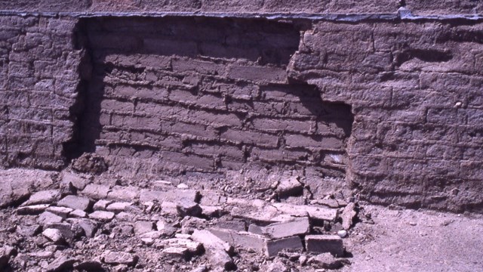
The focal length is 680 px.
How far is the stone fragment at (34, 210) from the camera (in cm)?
519.5
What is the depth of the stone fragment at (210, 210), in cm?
497.3
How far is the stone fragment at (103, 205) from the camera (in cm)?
516.4
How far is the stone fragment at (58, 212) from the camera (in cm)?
507.4
